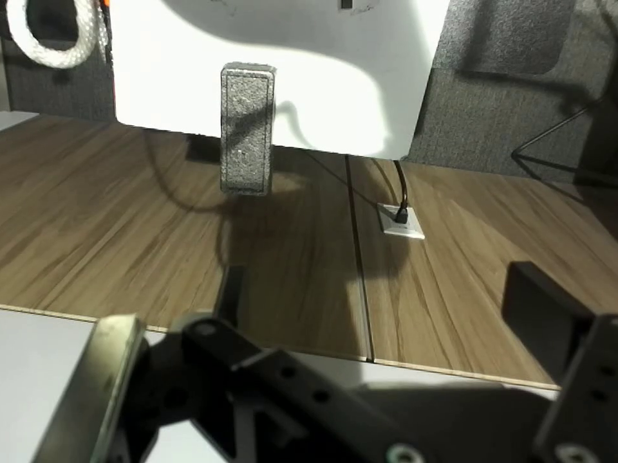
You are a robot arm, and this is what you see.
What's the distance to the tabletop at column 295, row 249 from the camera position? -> about 82.5cm
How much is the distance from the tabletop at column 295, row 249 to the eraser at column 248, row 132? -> about 41.2cm
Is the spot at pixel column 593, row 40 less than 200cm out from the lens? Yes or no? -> yes
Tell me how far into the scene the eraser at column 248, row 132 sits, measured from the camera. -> about 43.4cm
